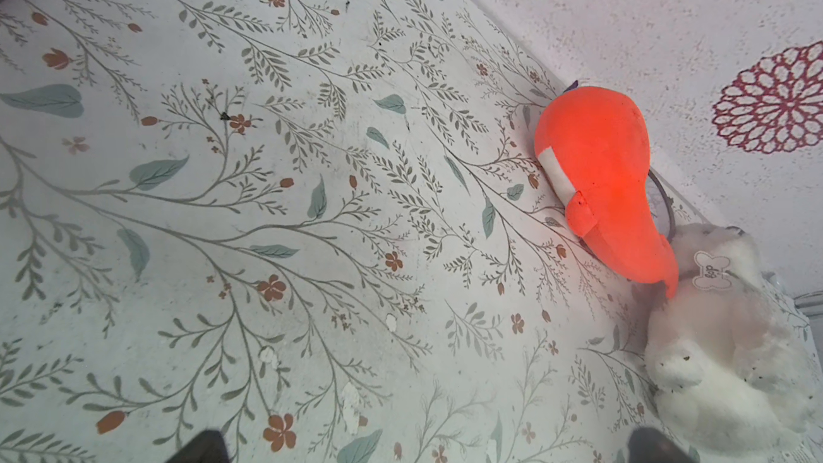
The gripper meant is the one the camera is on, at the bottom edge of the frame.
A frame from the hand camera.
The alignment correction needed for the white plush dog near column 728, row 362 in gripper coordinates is 26.1 cm to the right and 19.9 cm down.
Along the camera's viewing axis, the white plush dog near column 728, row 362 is 38.2 cm out.
